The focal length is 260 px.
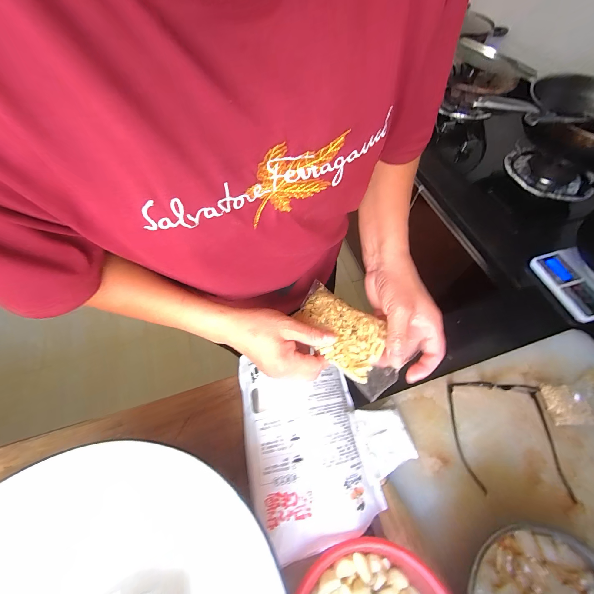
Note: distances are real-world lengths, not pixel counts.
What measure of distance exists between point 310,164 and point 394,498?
396 mm

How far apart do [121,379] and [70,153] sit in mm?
1446

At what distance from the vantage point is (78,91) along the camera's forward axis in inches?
4.63

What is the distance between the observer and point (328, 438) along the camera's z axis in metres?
0.32

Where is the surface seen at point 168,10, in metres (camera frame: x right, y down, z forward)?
(-0.055, -0.124, 0.114)

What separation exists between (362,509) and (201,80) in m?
0.41

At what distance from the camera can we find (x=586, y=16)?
37.80 inches

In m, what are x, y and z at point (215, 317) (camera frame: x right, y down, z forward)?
(-0.086, 0.021, 0.276)

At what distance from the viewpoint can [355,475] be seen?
314 millimetres

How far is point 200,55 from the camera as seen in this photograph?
128 millimetres

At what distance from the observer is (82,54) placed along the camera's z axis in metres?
0.11

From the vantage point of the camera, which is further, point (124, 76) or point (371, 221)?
point (371, 221)

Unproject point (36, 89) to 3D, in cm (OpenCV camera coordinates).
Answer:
(-11.2, -8.9, 11.3)

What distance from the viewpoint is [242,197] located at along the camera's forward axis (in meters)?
0.18

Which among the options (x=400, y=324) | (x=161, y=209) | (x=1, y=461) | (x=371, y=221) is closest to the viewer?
(x=161, y=209)

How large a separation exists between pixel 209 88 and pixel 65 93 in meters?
0.06

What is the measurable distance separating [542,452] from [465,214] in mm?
538

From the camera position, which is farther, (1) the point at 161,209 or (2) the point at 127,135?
(1) the point at 161,209

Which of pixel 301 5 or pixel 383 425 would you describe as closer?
pixel 301 5

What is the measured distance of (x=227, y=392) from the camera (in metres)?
0.40

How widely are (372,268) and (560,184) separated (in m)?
0.81

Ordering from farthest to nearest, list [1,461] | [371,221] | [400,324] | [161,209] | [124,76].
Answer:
[1,461] > [371,221] > [400,324] > [161,209] > [124,76]

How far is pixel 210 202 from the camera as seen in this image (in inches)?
6.82
